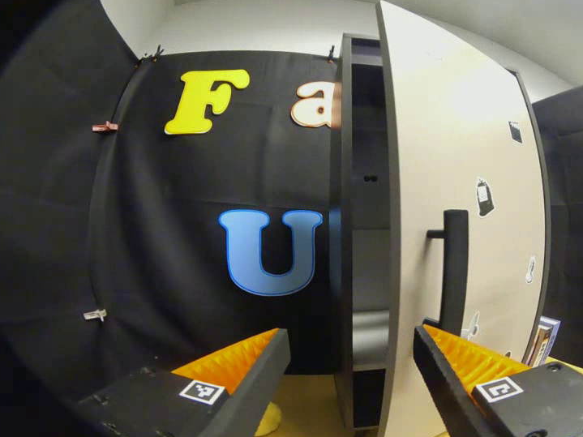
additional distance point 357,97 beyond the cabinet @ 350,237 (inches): 9.2
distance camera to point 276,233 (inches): 32.3
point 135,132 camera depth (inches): 32.2
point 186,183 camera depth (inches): 32.2
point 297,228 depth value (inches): 32.4
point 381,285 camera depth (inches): 24.3
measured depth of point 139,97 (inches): 32.6
